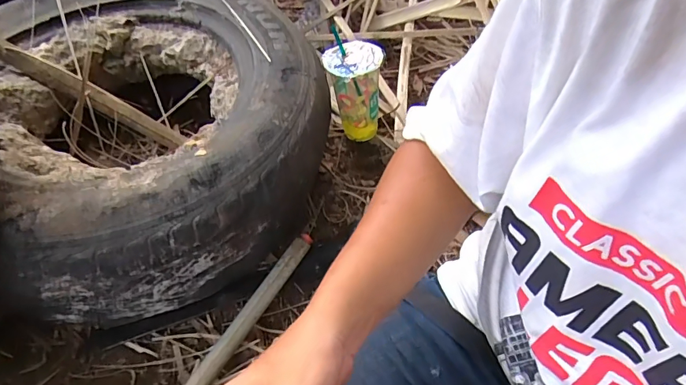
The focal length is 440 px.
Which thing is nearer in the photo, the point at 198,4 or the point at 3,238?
the point at 3,238

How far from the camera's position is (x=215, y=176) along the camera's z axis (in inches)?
19.33

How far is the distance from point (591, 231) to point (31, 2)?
2.811ft

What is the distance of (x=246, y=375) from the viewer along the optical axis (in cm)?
28.1

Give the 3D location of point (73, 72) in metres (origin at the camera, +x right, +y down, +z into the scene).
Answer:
(-0.406, -0.180, 0.666)

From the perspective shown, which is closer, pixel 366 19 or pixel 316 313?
pixel 316 313

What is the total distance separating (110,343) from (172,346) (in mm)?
75

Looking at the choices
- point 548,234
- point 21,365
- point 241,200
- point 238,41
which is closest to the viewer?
point 548,234

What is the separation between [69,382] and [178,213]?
0.907 ft

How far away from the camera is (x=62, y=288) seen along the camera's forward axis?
18.09 inches

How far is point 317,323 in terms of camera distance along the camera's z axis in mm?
295

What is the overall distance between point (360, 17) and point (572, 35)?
963 millimetres

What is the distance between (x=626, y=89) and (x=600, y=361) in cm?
18.7

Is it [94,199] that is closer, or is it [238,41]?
[94,199]

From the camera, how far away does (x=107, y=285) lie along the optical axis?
0.468 metres

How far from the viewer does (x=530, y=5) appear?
0.772 feet

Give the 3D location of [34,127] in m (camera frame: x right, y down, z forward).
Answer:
(-0.452, -0.095, 0.650)

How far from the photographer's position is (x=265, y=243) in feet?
1.925

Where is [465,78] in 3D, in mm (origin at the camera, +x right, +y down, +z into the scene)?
(86, -81, 312)

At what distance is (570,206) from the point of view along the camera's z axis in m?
0.248

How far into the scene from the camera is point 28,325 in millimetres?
577

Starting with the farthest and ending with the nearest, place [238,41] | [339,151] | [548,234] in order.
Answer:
[339,151] > [238,41] > [548,234]

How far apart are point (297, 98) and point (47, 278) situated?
34.5 cm
